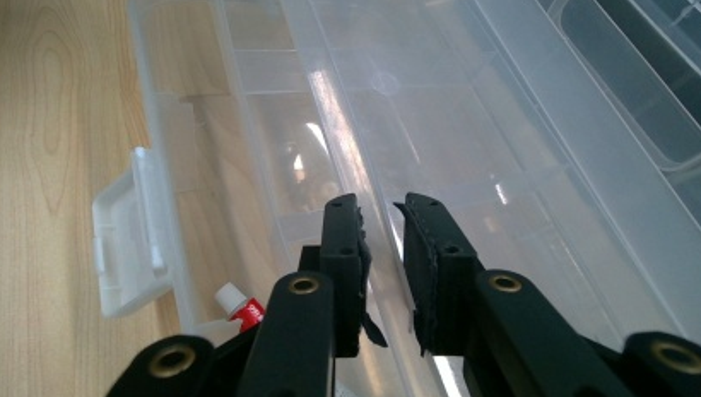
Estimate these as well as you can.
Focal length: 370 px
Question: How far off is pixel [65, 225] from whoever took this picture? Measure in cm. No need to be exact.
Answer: 24 cm

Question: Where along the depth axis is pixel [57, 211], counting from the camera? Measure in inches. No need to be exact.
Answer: 10 in

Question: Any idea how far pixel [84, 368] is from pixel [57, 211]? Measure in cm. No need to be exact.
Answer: 10 cm

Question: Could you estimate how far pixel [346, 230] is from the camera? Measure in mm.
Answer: 85 mm

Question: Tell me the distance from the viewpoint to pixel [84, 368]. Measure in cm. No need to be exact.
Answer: 21 cm

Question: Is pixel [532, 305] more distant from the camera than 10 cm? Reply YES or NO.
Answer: NO

